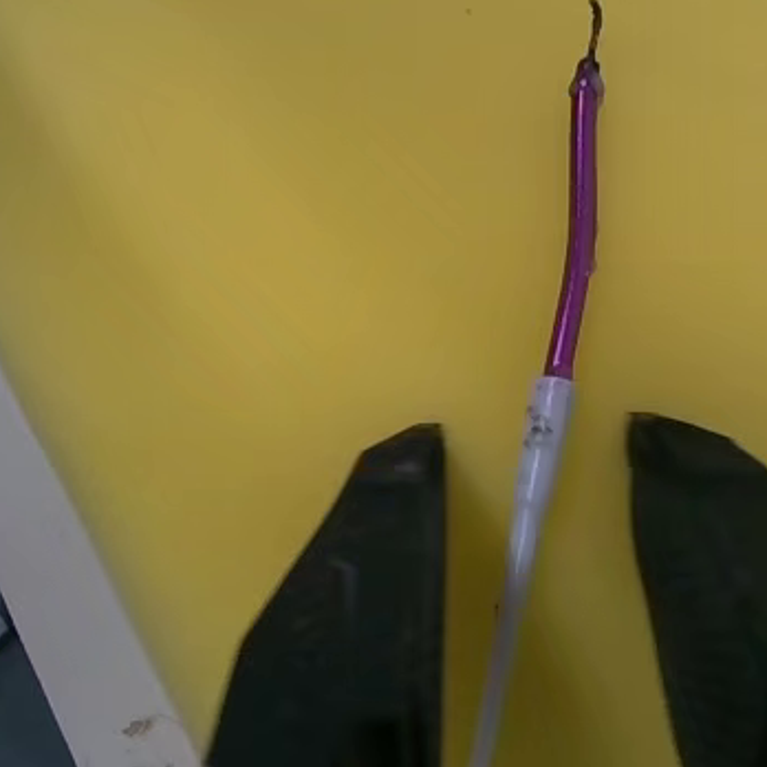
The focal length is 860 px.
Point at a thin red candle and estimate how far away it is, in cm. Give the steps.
Position in the image: (578, 252)
Edges: (497, 743), (599, 60)
Apparent size = √((599 − 497)² + (743 − 60)²) = 691 px
Physical size ≈ 8.8 cm
Distance from the camera = focal length × physical size ÷ apparent size = 860 × 8.8 ÷ 691 = 11.0 cm
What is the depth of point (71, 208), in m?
0.128
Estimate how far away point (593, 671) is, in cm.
9.5
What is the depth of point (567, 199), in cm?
11.7
